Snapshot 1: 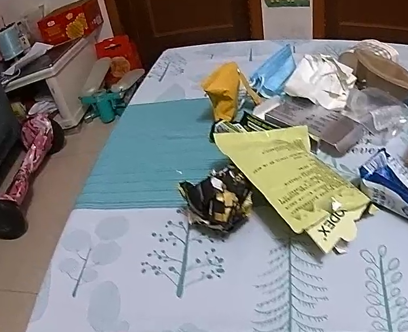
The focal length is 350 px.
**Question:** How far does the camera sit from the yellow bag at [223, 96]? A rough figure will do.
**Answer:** about 0.45 m

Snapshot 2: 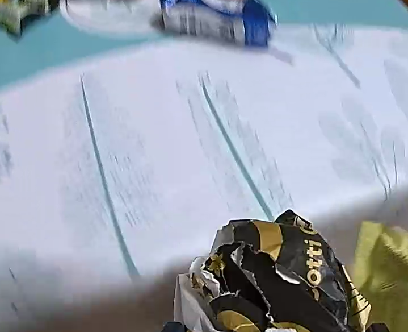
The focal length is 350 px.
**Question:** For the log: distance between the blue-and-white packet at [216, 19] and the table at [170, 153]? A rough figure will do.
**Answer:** about 0.12 m

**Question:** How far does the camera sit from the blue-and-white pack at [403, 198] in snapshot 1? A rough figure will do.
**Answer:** about 0.29 m

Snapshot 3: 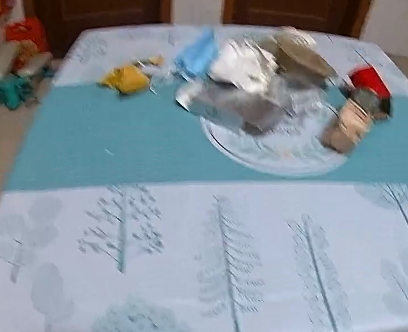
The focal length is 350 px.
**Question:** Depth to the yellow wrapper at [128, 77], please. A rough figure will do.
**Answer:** about 0.50 m

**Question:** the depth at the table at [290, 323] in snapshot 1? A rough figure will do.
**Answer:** about 0.25 m

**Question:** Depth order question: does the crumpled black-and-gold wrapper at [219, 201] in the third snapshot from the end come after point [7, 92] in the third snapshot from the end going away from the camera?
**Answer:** no

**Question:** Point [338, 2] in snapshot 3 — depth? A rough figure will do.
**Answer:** about 2.10 m

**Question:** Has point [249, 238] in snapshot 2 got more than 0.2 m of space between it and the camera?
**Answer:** no

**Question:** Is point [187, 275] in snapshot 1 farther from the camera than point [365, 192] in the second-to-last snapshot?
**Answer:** yes

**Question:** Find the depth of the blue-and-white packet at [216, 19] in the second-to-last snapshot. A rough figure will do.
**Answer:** about 0.26 m

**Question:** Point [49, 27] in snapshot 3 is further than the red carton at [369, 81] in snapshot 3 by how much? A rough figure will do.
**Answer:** about 1.54 m

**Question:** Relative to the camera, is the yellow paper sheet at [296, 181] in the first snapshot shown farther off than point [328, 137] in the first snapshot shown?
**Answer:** no

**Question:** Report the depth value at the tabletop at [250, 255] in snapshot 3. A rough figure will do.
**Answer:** about 0.32 m

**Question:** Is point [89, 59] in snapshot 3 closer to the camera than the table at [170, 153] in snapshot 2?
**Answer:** no

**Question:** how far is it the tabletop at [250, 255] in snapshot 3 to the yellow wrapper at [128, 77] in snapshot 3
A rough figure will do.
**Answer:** about 0.32 m

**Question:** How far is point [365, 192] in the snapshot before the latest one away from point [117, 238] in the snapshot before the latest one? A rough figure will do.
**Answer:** about 0.16 m

